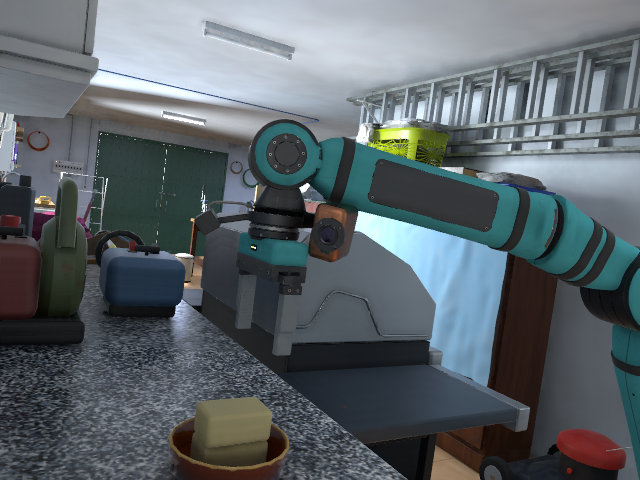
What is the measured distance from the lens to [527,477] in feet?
7.86

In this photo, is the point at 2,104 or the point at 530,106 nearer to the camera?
the point at 2,104

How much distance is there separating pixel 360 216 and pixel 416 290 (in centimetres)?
228.1

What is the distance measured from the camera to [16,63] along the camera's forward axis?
1.02 metres

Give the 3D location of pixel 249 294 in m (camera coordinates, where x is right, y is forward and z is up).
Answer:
(-0.097, 0.706, -0.075)

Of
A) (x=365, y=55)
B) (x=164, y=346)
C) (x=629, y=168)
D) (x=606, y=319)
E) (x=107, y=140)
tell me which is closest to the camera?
(x=606, y=319)

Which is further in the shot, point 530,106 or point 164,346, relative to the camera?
point 530,106

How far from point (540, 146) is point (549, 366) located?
4.201ft

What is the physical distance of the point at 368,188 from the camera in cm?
63.4

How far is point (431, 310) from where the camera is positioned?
1381 millimetres

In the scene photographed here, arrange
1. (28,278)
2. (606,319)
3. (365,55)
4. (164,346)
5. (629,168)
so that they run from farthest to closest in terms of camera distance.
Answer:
1. (365,55)
2. (629,168)
3. (164,346)
4. (28,278)
5. (606,319)

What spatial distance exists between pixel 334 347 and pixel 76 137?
8.92 m

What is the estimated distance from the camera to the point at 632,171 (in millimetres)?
2593

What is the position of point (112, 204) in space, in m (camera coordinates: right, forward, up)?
(-3.741, 9.282, 0.640)

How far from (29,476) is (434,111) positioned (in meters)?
3.72

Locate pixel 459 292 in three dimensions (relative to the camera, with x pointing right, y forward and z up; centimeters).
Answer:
(74.8, 276.0, -28.1)

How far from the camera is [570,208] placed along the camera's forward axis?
2.242 ft

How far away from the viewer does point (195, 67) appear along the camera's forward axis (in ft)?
14.39

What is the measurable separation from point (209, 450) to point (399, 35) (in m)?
2.84

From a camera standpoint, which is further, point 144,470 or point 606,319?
point 606,319

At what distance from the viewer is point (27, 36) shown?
3.368 ft

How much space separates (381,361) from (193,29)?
2832 millimetres

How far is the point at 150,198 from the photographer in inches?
377.98
